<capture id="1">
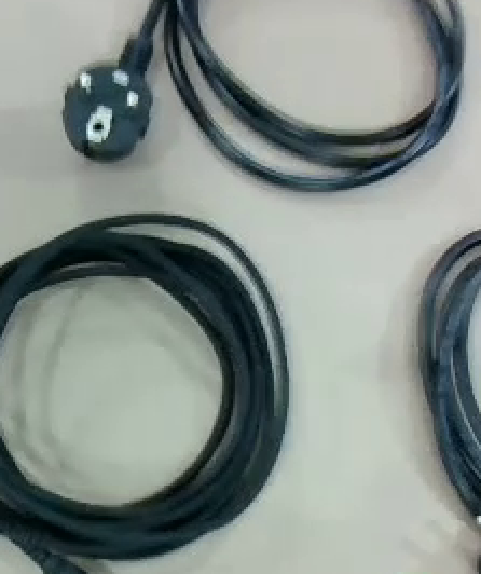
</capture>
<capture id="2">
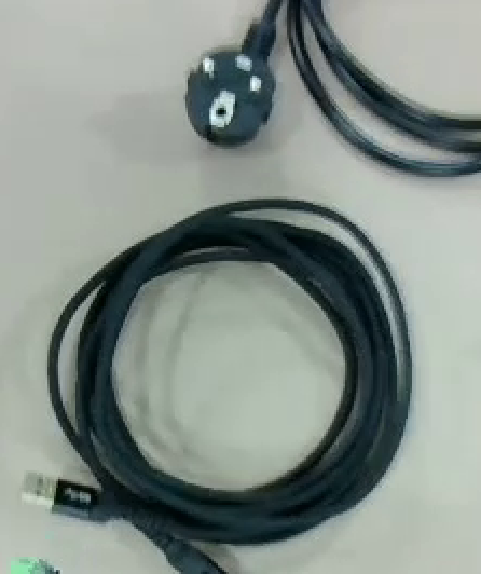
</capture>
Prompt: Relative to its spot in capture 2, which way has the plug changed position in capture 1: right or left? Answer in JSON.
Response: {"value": "left"}

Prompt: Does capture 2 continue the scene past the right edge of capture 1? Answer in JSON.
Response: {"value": "no"}

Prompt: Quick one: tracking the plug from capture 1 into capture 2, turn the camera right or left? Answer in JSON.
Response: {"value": "right"}

